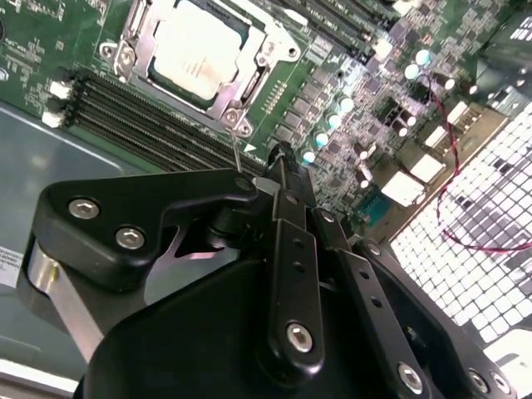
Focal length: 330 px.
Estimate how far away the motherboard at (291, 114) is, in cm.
21.1
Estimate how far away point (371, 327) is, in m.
0.075
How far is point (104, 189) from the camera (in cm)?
8.2
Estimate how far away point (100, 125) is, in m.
0.216
